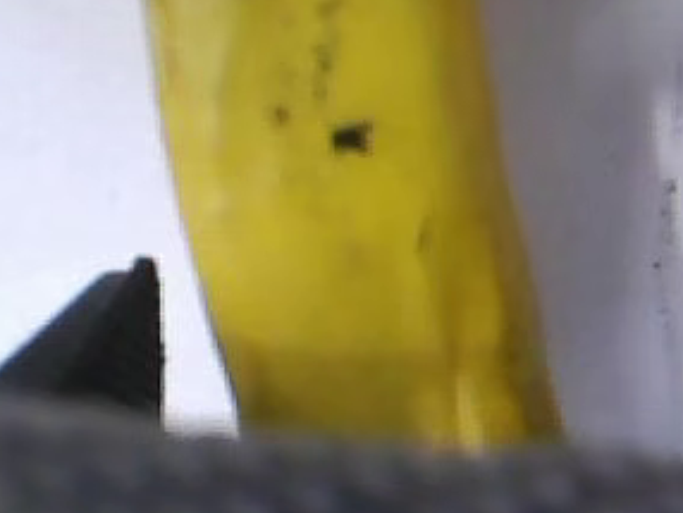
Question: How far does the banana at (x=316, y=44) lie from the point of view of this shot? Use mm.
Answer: Approximately 101 millimetres.

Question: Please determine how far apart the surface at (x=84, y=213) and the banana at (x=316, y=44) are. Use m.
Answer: 0.062 metres or so.

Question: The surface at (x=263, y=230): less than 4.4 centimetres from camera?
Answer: no

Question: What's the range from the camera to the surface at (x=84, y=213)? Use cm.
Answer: The surface at (x=84, y=213) sits about 15.3 centimetres away.

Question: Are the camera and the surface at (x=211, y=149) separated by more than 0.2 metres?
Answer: no

